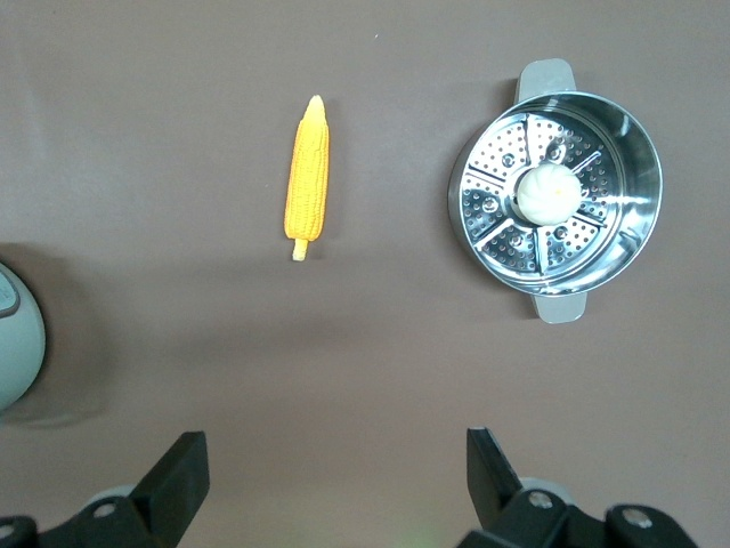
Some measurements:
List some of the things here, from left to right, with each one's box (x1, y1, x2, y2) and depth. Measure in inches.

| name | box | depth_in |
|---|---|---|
| light blue plastic object | [0, 264, 46, 411] | 21.9 |
| yellow corn cob | [285, 96, 328, 261] | 21.8 |
| silver metal pot | [448, 59, 663, 323] | 22.0 |
| white garlic bulb | [517, 163, 582, 226] | 21.1 |

